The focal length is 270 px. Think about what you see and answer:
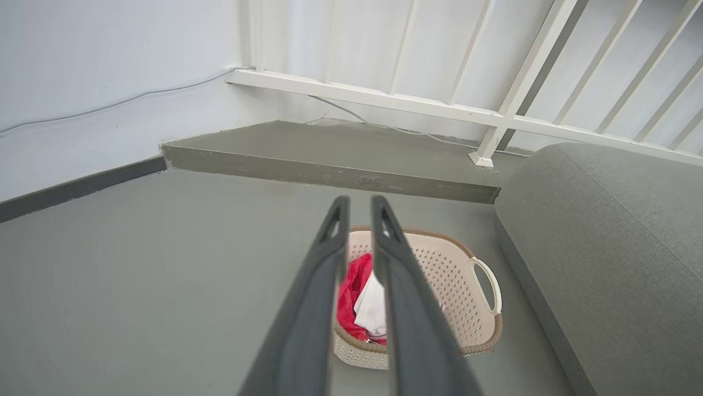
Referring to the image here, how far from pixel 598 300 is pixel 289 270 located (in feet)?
1.795

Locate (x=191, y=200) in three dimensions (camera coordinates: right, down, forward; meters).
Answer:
(-0.405, 0.029, 0.677)

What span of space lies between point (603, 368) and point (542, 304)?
0.147 meters

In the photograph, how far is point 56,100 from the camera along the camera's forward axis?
0.504 m

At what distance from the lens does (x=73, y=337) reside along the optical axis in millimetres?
404

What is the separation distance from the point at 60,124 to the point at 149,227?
0.912 feet

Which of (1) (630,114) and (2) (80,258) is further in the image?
(1) (630,114)

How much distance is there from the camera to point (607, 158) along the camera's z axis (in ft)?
1.693

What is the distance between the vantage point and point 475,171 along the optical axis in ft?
2.982

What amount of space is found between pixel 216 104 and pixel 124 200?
0.340m

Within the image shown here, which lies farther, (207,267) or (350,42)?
(350,42)

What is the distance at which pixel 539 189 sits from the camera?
0.567 metres

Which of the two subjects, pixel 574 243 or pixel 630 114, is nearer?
pixel 574 243

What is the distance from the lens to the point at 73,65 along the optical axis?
0.495 metres

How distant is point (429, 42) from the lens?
0.853 metres

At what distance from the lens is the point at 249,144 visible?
79.3 centimetres

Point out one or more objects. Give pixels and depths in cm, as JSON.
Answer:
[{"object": "basket", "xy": [451, 279], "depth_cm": 54.4}]

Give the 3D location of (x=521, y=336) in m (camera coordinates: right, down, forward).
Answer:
(0.347, 0.300, 0.534)
